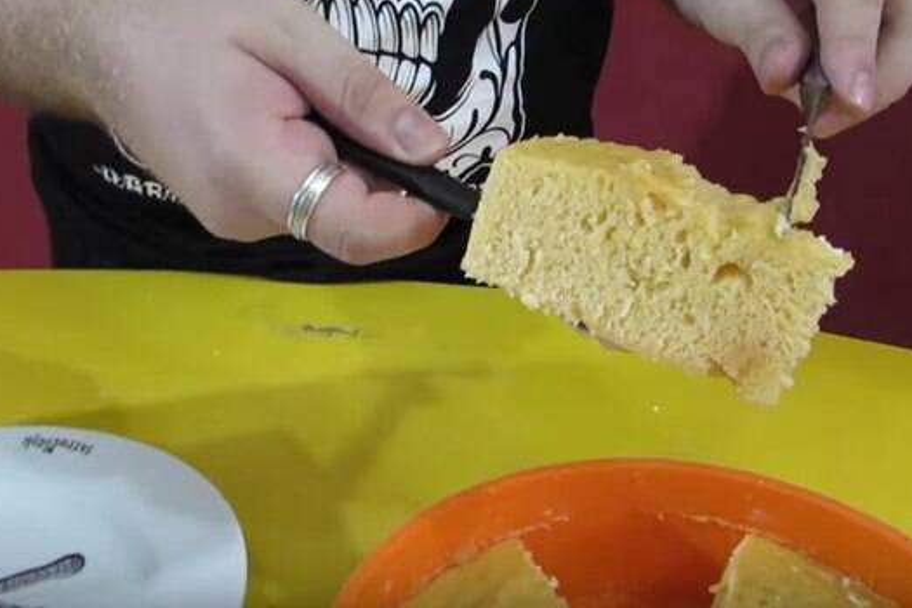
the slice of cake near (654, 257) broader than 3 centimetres yes
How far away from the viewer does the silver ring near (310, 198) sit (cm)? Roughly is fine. Depth: 61 centimetres.
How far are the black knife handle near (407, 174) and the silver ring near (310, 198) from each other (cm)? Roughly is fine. Around 3 centimetres.
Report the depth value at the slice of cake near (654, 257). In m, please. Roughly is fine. 0.60 metres or so.
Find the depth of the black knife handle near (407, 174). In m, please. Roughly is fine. 0.61 metres, roughly.
